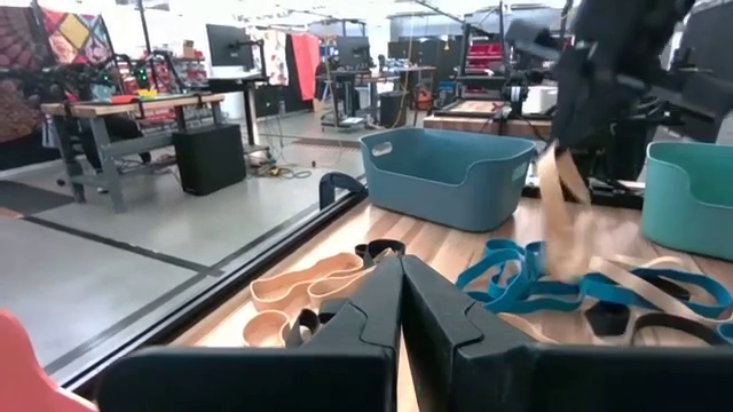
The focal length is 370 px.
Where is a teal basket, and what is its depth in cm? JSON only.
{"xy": [424, 184], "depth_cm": 59.3}
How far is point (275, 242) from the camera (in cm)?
50.9
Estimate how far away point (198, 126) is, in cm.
368.3
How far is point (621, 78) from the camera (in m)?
0.29
